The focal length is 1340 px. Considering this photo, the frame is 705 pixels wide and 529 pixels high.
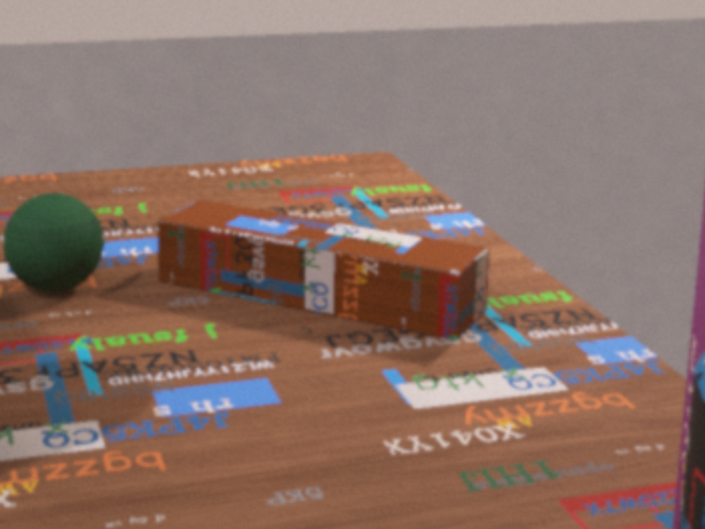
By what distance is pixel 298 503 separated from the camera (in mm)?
520

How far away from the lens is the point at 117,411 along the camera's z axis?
0.59 m

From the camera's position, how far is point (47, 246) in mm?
690

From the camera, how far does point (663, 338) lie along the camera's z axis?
96.55 inches

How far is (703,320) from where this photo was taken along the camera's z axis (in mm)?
425

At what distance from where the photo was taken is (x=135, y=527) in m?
0.50
